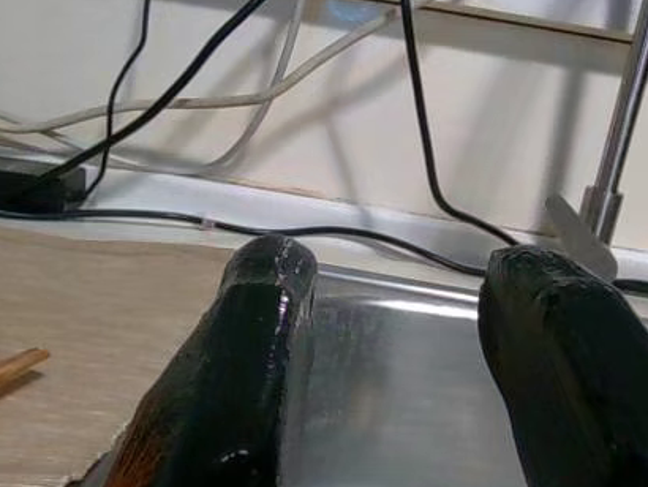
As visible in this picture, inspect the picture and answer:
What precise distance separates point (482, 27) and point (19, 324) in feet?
1.255

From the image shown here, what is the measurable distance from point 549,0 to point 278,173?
248 millimetres

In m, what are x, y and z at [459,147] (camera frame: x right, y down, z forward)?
(0.110, -0.078, 0.512)

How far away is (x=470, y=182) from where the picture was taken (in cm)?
51.8

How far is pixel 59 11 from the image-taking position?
1.673 feet

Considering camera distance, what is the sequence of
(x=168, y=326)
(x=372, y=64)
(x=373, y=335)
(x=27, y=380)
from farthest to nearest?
(x=372, y=64), (x=373, y=335), (x=168, y=326), (x=27, y=380)

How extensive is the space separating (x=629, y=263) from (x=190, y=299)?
36.6 cm

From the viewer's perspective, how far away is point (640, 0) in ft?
1.448

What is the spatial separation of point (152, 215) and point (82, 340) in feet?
0.727

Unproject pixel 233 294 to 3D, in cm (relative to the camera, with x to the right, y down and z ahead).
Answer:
(-1.1, 0.6, 7.9)

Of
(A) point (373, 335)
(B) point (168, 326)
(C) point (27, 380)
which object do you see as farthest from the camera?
(A) point (373, 335)

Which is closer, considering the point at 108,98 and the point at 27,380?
the point at 27,380

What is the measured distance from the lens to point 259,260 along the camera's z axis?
90 mm

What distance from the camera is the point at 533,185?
51.5 centimetres

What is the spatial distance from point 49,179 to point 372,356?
27.1 centimetres

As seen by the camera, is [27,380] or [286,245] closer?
[286,245]

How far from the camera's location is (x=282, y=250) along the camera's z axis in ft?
0.305

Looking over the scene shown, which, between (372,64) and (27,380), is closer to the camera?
(27,380)

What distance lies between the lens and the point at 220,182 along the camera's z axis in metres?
0.534

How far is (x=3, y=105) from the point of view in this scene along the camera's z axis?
52.6cm

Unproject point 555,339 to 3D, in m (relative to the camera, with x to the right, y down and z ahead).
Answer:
(0.026, 0.011, 0.072)

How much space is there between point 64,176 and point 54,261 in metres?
0.116

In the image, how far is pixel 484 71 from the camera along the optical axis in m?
0.493
